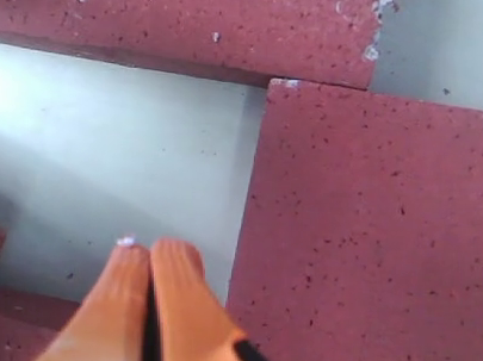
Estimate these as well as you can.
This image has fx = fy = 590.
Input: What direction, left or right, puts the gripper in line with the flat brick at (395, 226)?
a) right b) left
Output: a
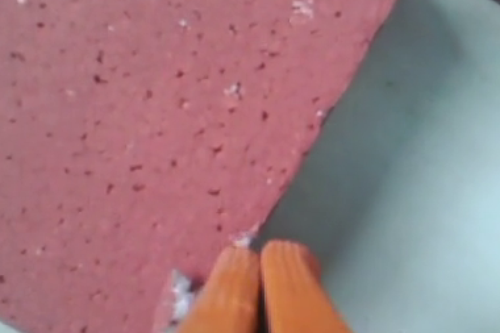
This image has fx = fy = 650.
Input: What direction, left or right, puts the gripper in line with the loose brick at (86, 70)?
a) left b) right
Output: a
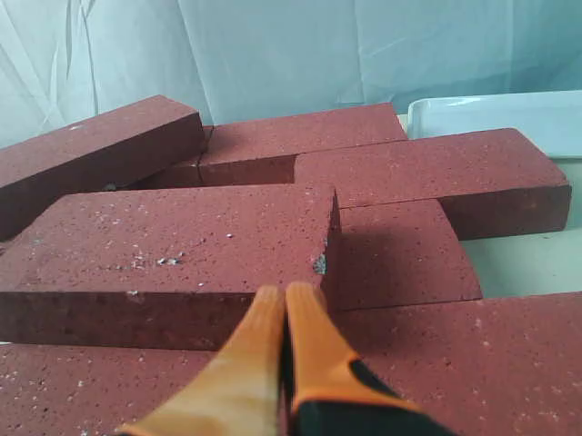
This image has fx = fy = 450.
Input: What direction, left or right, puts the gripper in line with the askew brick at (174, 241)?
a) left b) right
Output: a
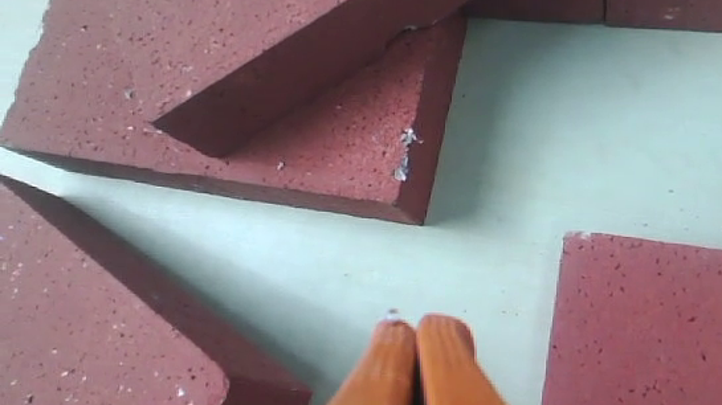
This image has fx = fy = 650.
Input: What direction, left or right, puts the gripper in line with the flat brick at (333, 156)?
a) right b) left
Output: b
